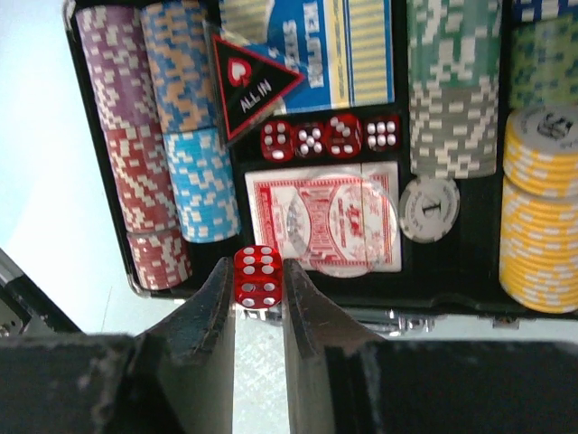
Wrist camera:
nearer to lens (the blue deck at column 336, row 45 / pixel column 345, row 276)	the blue deck at column 336, row 45
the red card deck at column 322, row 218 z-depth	0.23 meters
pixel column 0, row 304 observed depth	0.38 meters
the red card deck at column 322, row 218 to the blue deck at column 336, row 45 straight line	0.09 meters
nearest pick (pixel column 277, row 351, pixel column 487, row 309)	pixel column 487, row 309
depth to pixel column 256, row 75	0.21 meters
